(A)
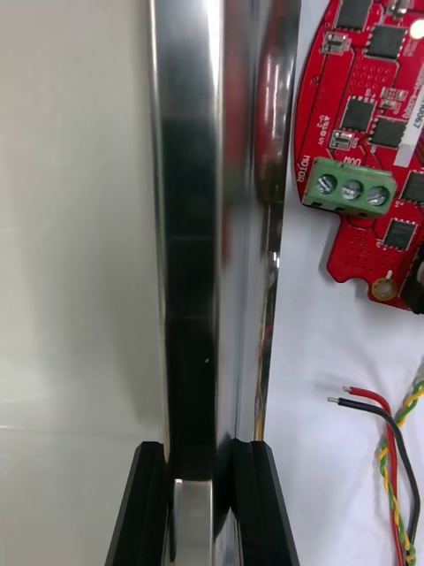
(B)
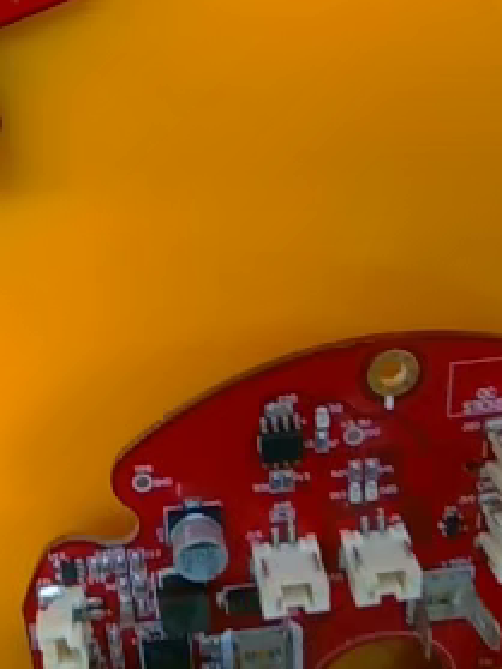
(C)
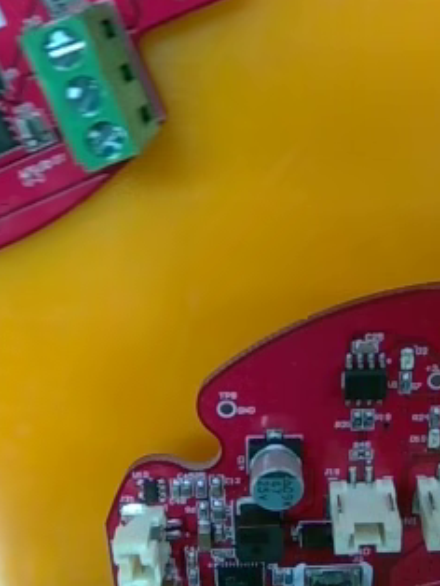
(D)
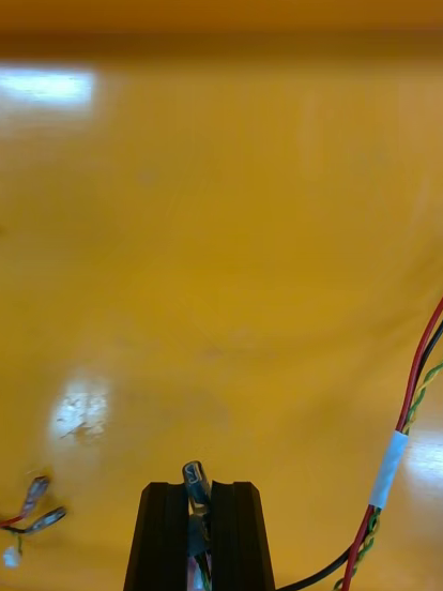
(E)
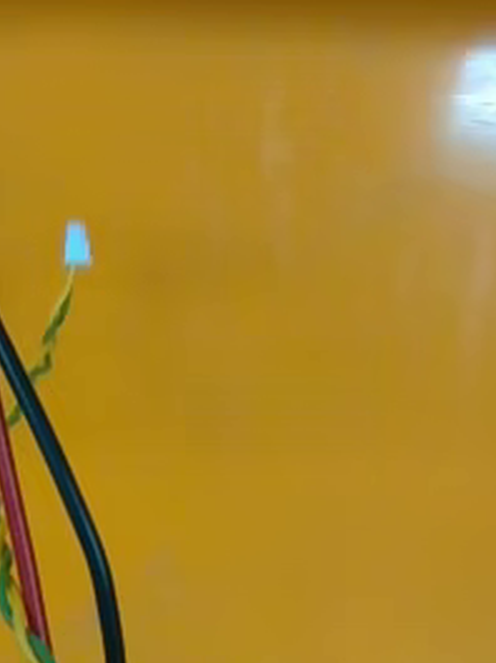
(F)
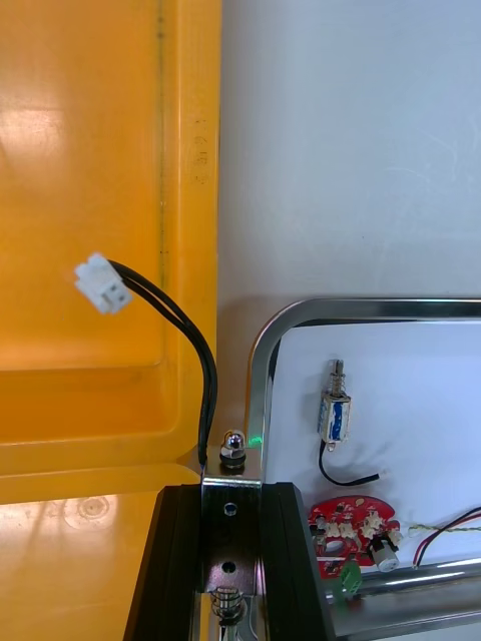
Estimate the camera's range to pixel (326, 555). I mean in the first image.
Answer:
26.0 centimeters
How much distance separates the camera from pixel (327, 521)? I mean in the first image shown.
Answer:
25.7 centimeters
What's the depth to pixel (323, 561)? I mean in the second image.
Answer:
12.0 centimeters
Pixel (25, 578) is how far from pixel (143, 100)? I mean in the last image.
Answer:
29.8 centimeters
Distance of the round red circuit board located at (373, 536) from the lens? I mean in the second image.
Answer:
11.8 centimeters
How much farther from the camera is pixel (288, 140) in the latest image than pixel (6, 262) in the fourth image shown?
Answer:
5.5 centimeters
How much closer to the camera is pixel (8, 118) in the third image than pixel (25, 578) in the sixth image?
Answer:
16.1 centimeters
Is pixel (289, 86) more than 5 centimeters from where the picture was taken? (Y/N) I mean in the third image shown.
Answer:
Y
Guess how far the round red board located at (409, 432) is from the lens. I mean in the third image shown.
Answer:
9.3 centimeters
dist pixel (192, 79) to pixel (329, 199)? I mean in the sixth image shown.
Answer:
11.5 centimeters
